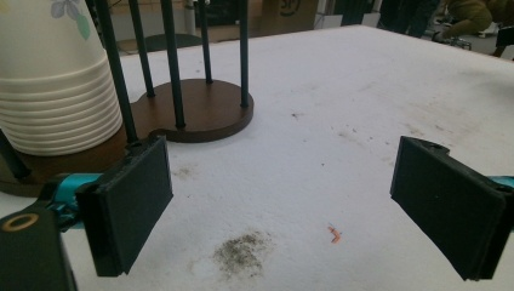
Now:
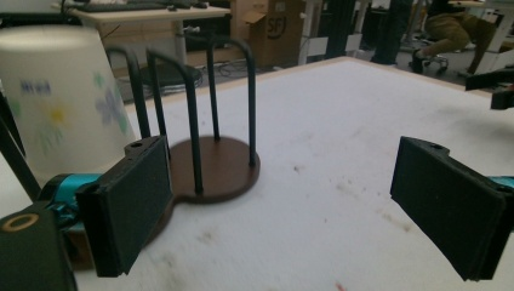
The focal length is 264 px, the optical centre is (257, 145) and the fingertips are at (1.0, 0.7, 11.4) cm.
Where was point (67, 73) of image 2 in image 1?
out of view
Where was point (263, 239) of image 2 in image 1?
[248, 178]
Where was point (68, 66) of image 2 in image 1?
out of view
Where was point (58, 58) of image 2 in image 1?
out of view
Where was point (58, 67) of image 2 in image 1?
out of view
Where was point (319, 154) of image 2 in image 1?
[322, 104]
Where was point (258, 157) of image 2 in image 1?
[252, 98]
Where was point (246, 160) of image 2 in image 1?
[238, 101]
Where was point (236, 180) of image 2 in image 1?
[225, 119]
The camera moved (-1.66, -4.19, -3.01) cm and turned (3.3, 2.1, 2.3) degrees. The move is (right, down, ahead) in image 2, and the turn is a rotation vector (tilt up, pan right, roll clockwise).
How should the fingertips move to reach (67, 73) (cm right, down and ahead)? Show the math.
Match in image 1: out of view, so can't triangulate
Estimated depth ~ 14.4 cm
Right of the camera ~ -10.5 cm
Down from the camera ~ -4.0 cm
From the fingertips = (right, down, depth) - fingertips = (-10.5, -4.0, 14.4) - (1.0, 0.7, 11.4) = (-11.5, -4.7, 3.0) cm
Between the fingers? no
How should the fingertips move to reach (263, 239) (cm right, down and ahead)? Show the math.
Match in image 1: (248, 178)
Lens distortion: small
With the camera's turn undone = (248, 178) rotated by (-3.3, -2.1, -2.3) degrees = (240, 194)
Parallax in y = 194 - 239 = -45 px
Pixels from centre = 194 - 145 = 49 px
Depth = (focal length * move down - pixels from centre * move ahead) / parallax = (264 * (-4.19) - 49 * (-3.01)) / (-45) = (-1106.16 - (-147.49)) / (-45) = -958.67 / (-45) = 21.3 cm
Right of the camera = (x - centre x) * depth / focal length = (263 - 257) * 21.3 / 264 = 0.5 cm
Down from the camera = (y - centre y) * depth / focal length = (239 - 145) * 21.3 / 264 = 7.6 cm
From the fingertips = (right, down, depth) - fingertips = (0.5, 7.6, 21.3) - (1.0, 0.7, 11.4) = (-0.5, 6.9, 9.9) cm
Between the fingers? no
